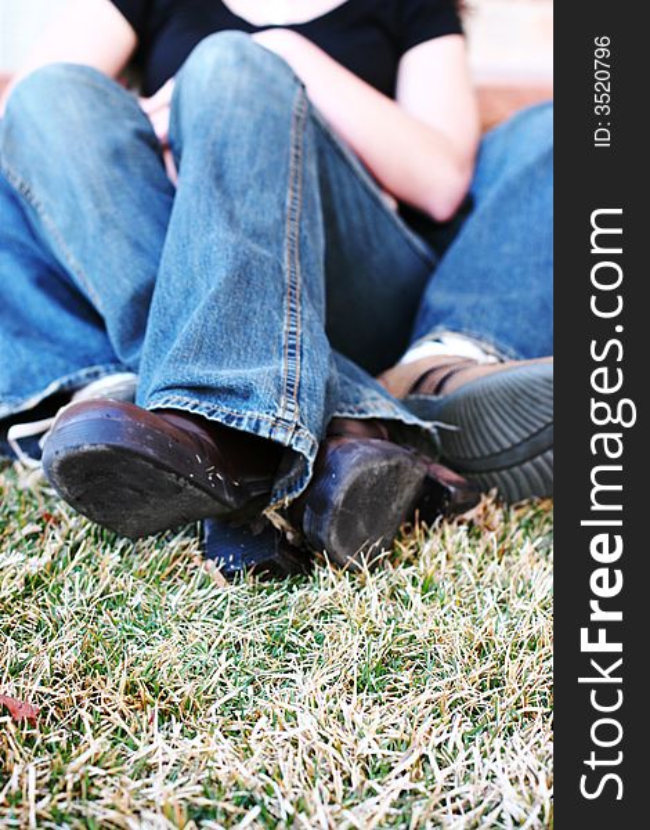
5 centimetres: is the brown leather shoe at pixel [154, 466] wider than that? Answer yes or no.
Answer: Yes.
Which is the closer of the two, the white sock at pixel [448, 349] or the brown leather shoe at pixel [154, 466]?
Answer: The brown leather shoe.
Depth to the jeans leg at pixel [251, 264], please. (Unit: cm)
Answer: 133.6 centimetres.
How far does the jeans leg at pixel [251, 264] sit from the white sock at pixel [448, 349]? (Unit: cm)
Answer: 38.3 centimetres.
